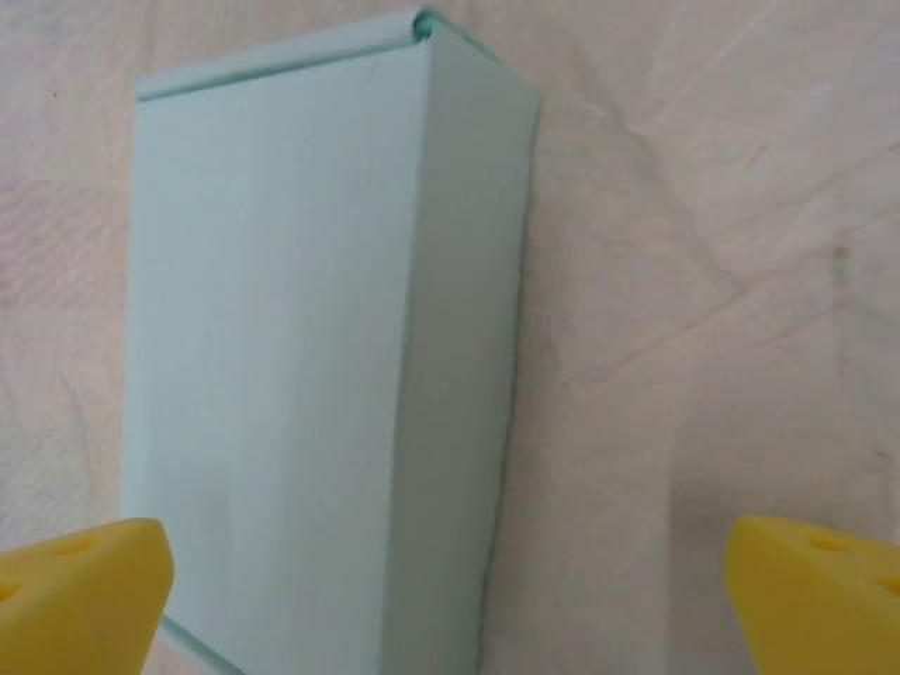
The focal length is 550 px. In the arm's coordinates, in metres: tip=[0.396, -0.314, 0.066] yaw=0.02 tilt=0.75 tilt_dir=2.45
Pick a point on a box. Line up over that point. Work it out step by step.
Box: pixel (329, 200)
Spot straight below the gripper: (555, 489)
Error right in the picture ≈ -0.029 m
Error up in the picture ≈ 0.063 m
Picture right, in the arm's axes = (cos(yaw), sin(yaw)) = (cos(0.02), sin(0.02)) = (1.000, 0.020)
Picture up, in the arm's axes = (-sin(yaw), cos(yaw)) = (-0.020, 1.000)
Move = error right × picture right + error up × picture up = -0.029 × (1.000, 0.020) + 0.063 × (-0.020, 1.000) = (-0.030, 0.062) m
Goal = tip + move = (0.396, -0.314) + (-0.030, 0.062) = (0.366, -0.252) m
Length of the move = √((-0.030)² + 0.062²) = 0.069 m
Lined up before moving (within 0.02 m)? 0.069 ≥ 0.02, so no
